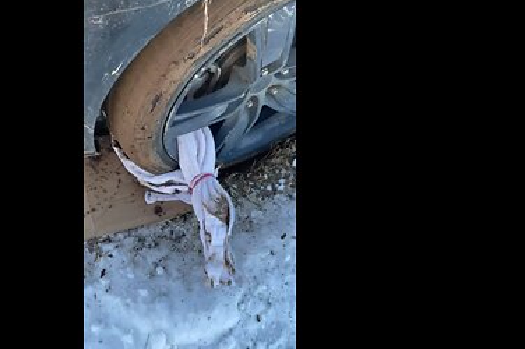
Give me the depth of the wheel rim. I need it in m. -> 2.63 m
How long is the wheel rim, as best you can tell (m)? -> 0.42 m
